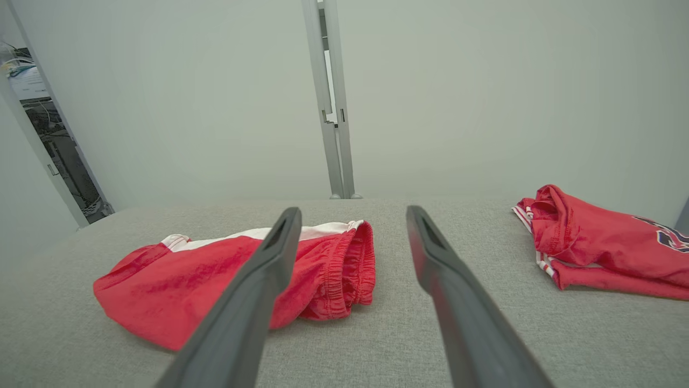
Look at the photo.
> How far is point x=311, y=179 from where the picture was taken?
The camera is 85.3 centimetres from point x=311, y=179.
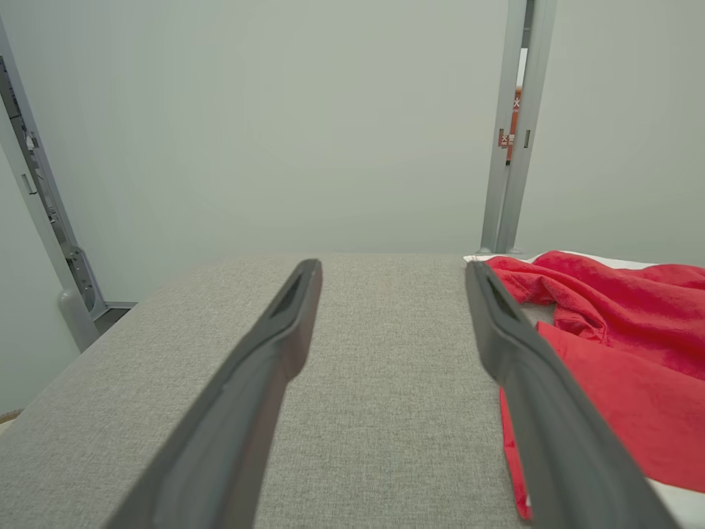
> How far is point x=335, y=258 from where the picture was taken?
The camera is 50.5 centimetres from point x=335, y=258.
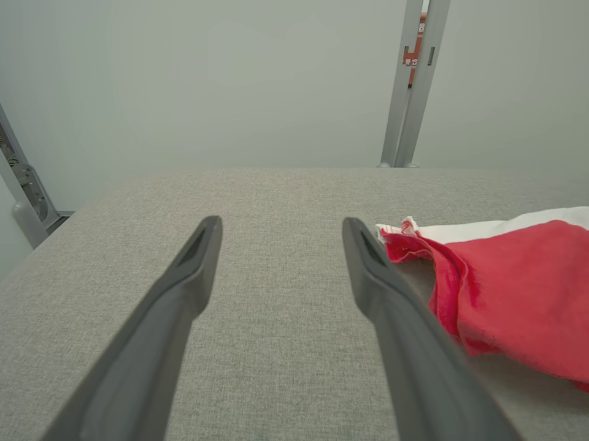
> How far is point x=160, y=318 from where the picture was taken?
The camera is 6.6 centimetres from point x=160, y=318.
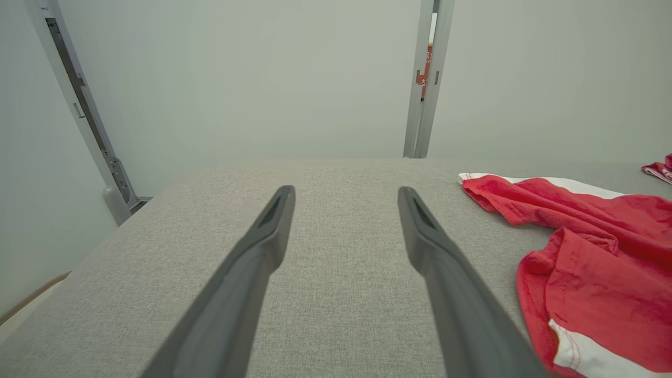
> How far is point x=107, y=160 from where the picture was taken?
The camera is 85.6 centimetres from point x=107, y=160.
